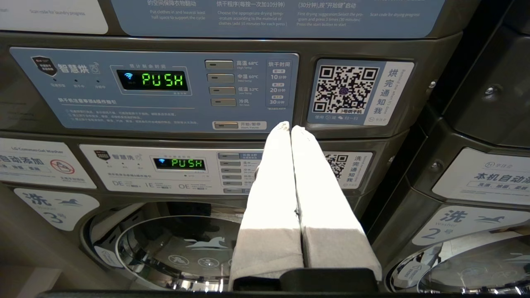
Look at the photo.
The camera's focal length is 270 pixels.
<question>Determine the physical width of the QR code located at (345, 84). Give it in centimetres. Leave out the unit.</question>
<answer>6.1</answer>
